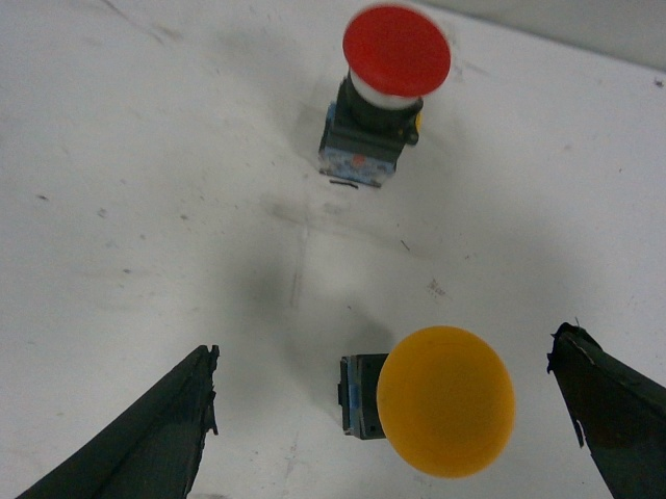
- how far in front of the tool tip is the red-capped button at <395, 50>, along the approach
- 0.08 m
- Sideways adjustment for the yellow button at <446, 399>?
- right: 0.02 m
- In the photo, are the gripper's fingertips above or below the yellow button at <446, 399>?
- above
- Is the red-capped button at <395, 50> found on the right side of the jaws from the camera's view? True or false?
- true
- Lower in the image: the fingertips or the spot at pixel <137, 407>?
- the spot at pixel <137, 407>
